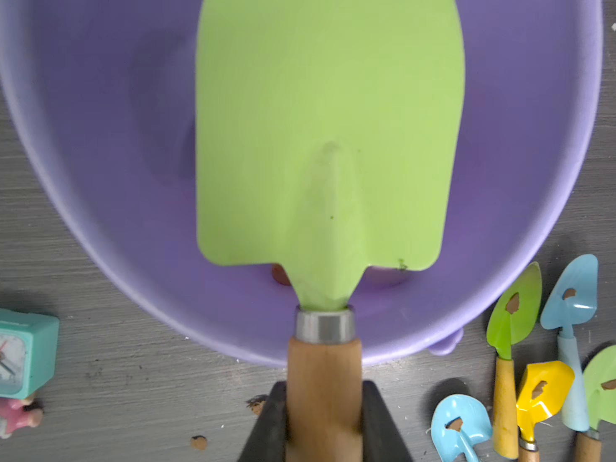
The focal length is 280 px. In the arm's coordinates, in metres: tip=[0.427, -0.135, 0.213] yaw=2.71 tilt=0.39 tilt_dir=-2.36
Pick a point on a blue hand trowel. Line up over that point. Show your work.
Blue hand trowel: pixel (460, 420)
Spot straight below the gripper: (319, 400)
Gap right in the image ≈ 0.197 m
Gap up in the image ≈ -0.176 m
Image right, in the arm's axes = (cos(yaw), sin(yaw)) = (cos(2.71), sin(2.71)) = (-0.908, 0.418)
Image up, in the arm's axes = (-sin(yaw), cos(yaw)) = (-0.418, -0.908)
Move = gap right * image right + gap up * image up = 0.197 * (-0.908, 0.418) + (-0.176) * (-0.418, -0.908) = (-0.105, 0.242) m
Target = tip + move = (0.427, -0.135) + (-0.105, 0.242) = (0.322, 0.107) m
Length of the move = sqrt((-0.105)^2 + 0.242^2) = 0.264 m
Lined up to begin with (within 0.02 m)? 0.264 >= 0.02, so no
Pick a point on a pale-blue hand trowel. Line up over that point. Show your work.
Pale-blue hand trowel: pixel (569, 309)
Spot straight below the gripper: (319, 400)
Gap right in the image ≈ 0.325 m
Gap up in the image ≈ -0.052 m (as if seen from straight overhead; perspective puts the point's pixel above the landing spot)
Image right, in the arm's axes = (cos(yaw), sin(yaw)) = (cos(2.71), sin(2.71)) = (-0.908, 0.418)
Image up, in the arm's axes = (-sin(yaw), cos(yaw)) = (-0.418, -0.908)
Move = gap right * image right + gap up * image up = 0.325 * (-0.908, 0.418) + (-0.052) * (-0.418, -0.908) = (-0.273, 0.183) m
Target = tip + move = (0.427, -0.135) + (-0.273, 0.183) = (0.154, 0.048) m
Length of the move = sqrt((-0.273)^2 + 0.183^2) = 0.329 m
Lined up to begin with (within 0.02 m)? 0.329 >= 0.02, so no
